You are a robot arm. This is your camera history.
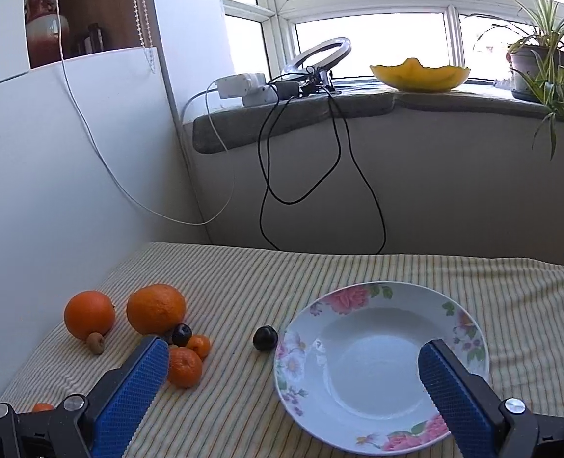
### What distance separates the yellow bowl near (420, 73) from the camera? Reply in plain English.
It's roughly 41.2 cm from the lens.

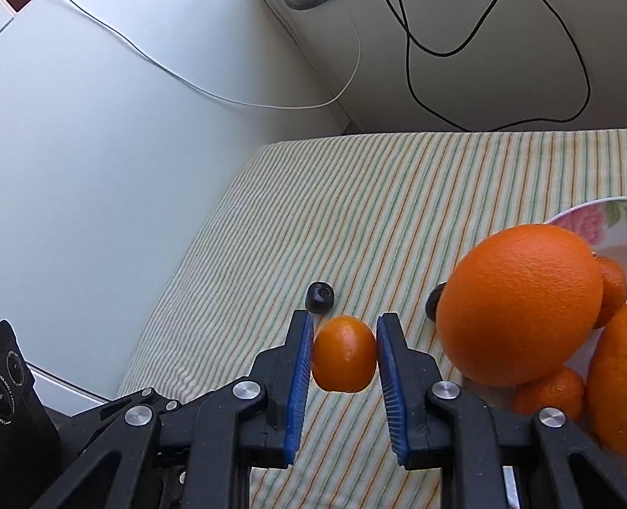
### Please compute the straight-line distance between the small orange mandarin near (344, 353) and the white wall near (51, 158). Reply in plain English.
Just about 40.0 cm.

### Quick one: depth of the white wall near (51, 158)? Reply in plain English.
Looks like 31.5 cm.

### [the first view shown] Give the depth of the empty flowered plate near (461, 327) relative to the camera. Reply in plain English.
Close to 22.3 cm.

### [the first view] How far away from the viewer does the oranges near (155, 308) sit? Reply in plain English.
30.3 cm or so.

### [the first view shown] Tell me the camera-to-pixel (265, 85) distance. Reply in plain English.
57.6 cm, roughly.

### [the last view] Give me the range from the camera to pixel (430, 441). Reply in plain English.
About 6.6 cm.

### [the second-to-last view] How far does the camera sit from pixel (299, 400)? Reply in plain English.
Approximately 20.2 cm.

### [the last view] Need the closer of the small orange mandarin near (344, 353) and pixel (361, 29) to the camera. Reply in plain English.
Pretty sure it's the small orange mandarin near (344, 353).

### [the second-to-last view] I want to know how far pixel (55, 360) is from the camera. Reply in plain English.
The camera is 30.4 cm from pixel (55, 360).

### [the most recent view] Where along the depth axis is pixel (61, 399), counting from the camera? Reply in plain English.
I'd say 34.8 cm.

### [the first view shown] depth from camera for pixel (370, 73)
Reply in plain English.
Approximately 112.1 cm.

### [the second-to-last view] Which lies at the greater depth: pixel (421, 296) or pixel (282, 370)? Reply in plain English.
The more distant is pixel (421, 296).

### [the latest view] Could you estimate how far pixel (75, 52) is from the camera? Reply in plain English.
Depth: 30.1 cm.

